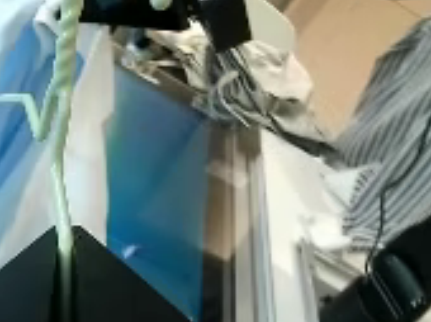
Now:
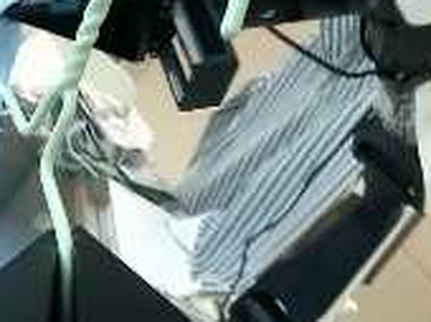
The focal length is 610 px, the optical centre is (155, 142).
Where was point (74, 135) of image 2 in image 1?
[227, 85]
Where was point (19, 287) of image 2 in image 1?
on the gripper
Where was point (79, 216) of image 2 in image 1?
[228, 165]
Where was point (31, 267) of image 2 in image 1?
on the gripper
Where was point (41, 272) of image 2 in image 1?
on the gripper
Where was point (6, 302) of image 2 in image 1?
on the gripper
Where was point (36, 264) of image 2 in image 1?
on the gripper
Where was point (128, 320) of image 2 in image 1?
on the gripper
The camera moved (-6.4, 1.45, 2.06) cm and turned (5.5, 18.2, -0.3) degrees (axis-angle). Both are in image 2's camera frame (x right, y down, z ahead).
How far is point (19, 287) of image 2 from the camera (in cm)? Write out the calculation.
In image 1: it moves with the camera, so can't triangulate
Estimated depth ≈ 12.0 cm
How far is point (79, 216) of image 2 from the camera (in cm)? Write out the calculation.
In image 1: (228, 165)
Lens distortion: small
Corrected for the turn = (228, 165) rotated by (-5.5, -18.2, 0.3) degrees = (32, 225)
Parallax in x = 32 - 79 = -47 px
Pixels from centre = 32 - 155 = -123 px
Depth = (focal length * move right - pixels from centre * move ahead) / parallax = (610 * (-6.4) - (-123) * 2.06) / (-47) = (-3904 - (-253.38)) / (-47) = -3650.62 / (-47) = 77.7 cm
